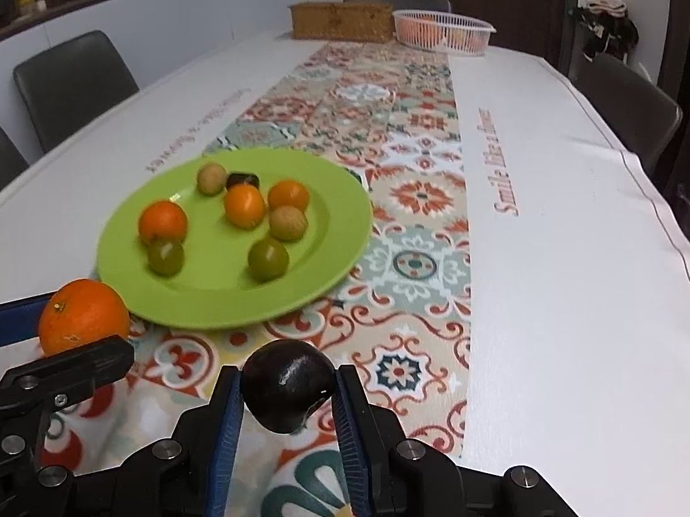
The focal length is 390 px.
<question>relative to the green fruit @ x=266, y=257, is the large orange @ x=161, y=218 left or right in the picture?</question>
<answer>left</answer>
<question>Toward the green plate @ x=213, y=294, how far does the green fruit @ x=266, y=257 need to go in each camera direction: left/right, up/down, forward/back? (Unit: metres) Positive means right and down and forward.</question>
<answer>-0.035, +0.024, +0.001</answer>
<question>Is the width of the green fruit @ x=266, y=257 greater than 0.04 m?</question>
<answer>no</answer>
